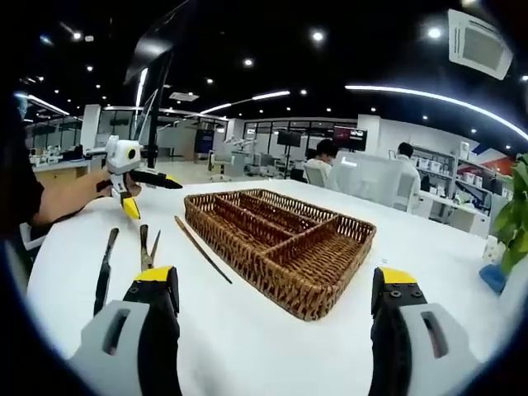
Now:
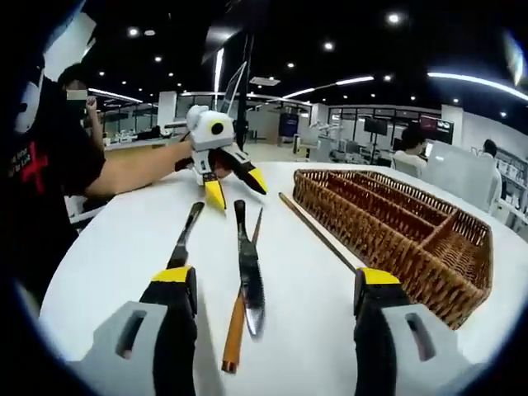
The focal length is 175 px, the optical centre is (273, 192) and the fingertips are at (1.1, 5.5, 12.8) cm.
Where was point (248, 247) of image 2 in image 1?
[148, 261]
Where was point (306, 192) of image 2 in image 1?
[192, 215]
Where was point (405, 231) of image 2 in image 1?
[271, 240]
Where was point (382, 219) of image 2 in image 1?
[253, 233]
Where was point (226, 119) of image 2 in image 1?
[138, 146]
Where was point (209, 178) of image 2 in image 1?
[126, 196]
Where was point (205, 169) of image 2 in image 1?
[121, 189]
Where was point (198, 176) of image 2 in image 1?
[117, 196]
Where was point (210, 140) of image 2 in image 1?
[126, 164]
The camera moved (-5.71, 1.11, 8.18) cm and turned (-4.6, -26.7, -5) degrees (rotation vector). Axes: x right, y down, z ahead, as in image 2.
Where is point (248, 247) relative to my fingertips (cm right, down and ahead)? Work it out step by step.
Same point in image 1: (148, 261)
Lens distortion: too large to triangulate
Depth by eye ≈ 18.1 cm
Right of the camera ≈ -2.7 cm
Down from the camera ≈ 6.0 cm
From the fingertips = (right, down, depth) - fingertips = (-2.7, 6.0, 18.1) - (1.1, 5.5, 12.8) = (-3.8, 0.5, 5.3) cm
Between the fingers? no
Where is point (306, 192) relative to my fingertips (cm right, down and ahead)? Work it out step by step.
Same point in image 1: (192, 215)
Lens distortion: too large to triangulate
Depth by eye ≈ 28.1 cm
Right of the camera = (x - centre x) × depth / focal length = (306 - 273) × 28.1 / 175 = 5.3 cm
Down from the camera = (y - centre y) × depth / focal length = (192 - 192) × 28.1 / 175 = 0.0 cm
From the fingertips = (right, down, depth) - fingertips = (5.3, 0.0, 28.1) - (1.1, 5.5, 12.8) = (4.2, -5.5, 15.3) cm
Between the fingers? no
